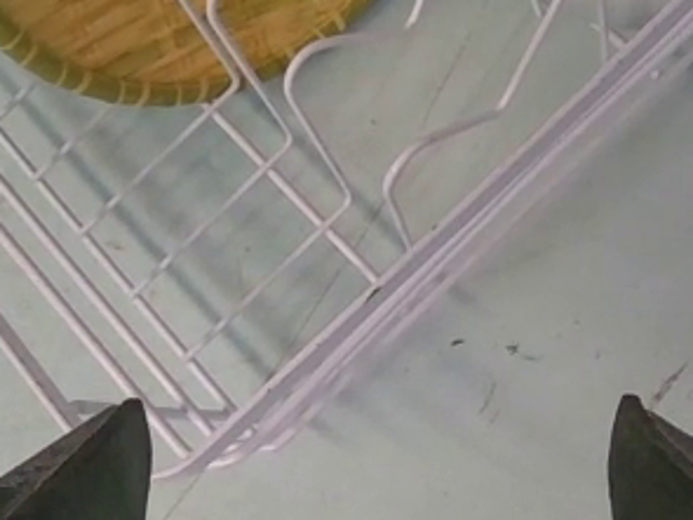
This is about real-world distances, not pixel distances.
- What's the straight distance from point (x=158, y=398) over to point (x=259, y=83)?
- 11.4 centimeters
- what depth is point (x=541, y=67) at
- 35.6 centimeters
- How far is point (x=31, y=288) from where the picture was taken?
- 37.7 centimeters
- How far back from the lens is point (x=581, y=311)?
- 32.9 centimeters
